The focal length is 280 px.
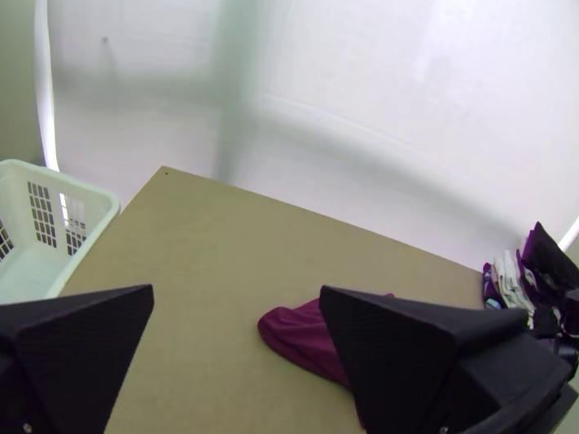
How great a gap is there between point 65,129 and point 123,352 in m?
0.791

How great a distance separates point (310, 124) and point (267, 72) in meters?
0.143

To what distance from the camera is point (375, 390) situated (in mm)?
69

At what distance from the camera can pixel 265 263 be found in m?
0.478

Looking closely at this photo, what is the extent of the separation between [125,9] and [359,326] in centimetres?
66.8

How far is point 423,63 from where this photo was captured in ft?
1.548

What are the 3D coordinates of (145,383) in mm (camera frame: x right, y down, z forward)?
(-163, 202, 261)

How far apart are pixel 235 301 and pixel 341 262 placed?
234 millimetres

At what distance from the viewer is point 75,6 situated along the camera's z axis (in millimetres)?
360

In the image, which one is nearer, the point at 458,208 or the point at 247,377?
the point at 247,377

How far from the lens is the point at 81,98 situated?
51.2 cm

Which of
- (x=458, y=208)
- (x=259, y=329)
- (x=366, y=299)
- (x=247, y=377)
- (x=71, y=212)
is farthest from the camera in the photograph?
(x=458, y=208)

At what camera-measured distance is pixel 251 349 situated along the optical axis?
0.349 meters

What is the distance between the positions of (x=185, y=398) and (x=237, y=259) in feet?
0.807

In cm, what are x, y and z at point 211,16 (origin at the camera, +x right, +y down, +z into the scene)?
(-13.1, -39.4, 43.1)

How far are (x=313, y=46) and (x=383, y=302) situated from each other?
1.745 feet

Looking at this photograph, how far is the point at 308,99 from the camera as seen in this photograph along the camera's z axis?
1.776 feet

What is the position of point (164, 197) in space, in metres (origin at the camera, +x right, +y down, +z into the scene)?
(-0.246, -0.040, 0.518)

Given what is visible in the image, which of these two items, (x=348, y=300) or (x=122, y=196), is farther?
(x=122, y=196)

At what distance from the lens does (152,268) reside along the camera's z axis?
15.33 inches

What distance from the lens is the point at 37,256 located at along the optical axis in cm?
52.8

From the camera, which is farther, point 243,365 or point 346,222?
point 346,222

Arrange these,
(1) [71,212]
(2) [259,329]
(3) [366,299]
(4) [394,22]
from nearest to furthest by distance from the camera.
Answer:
(3) [366,299] < (2) [259,329] < (4) [394,22] < (1) [71,212]
